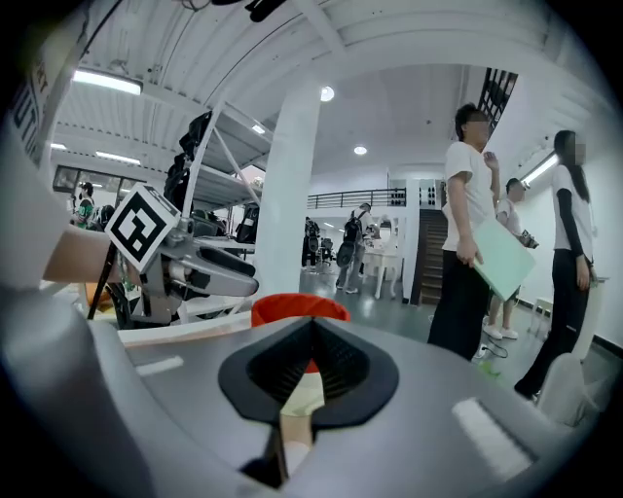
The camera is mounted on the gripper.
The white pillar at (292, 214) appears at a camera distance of 37.4 in.
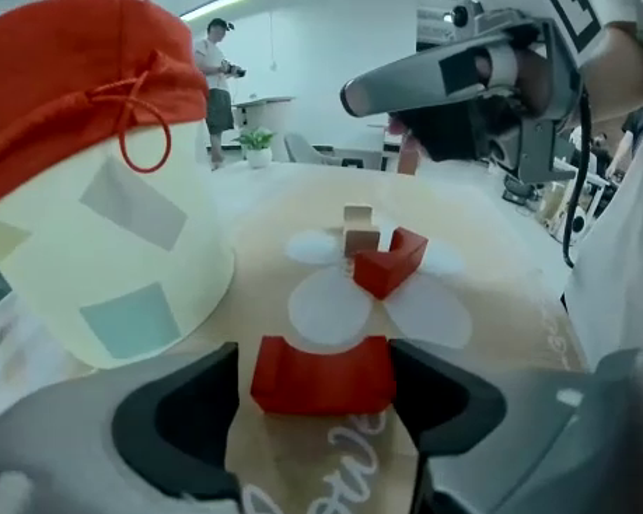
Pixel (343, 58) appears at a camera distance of 82.3 in.
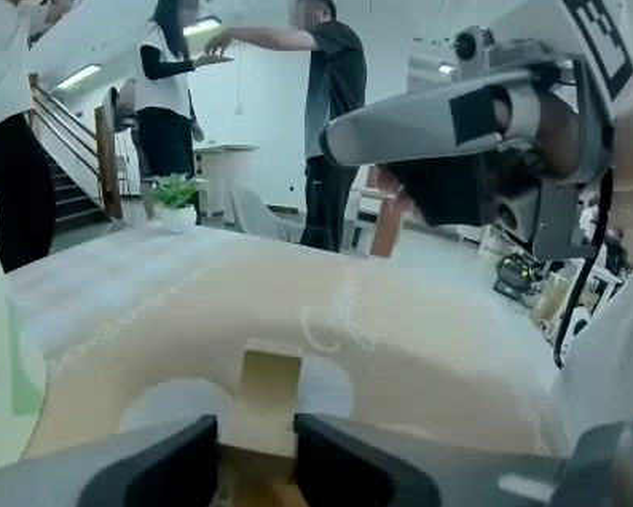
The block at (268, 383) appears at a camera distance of 4.4 in.
